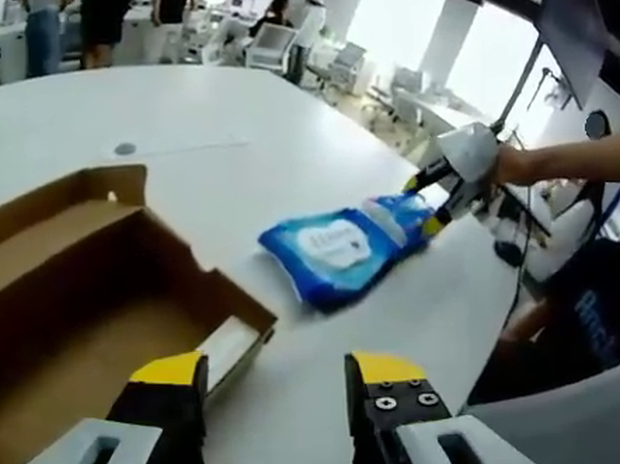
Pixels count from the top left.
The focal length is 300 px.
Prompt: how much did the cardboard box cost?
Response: there's no way to tell its price from the photo.

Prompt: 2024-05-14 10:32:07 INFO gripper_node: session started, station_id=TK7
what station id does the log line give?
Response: TK7

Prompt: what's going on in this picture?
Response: a hand-held gripper is holding a blue plastic packet over a white table, with an open cardboard box beside it and an office in the background.

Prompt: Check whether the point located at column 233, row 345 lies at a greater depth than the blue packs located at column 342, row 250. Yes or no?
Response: no

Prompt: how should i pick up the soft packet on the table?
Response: grip it gently but firmly by one end so you don't squash or tear it.

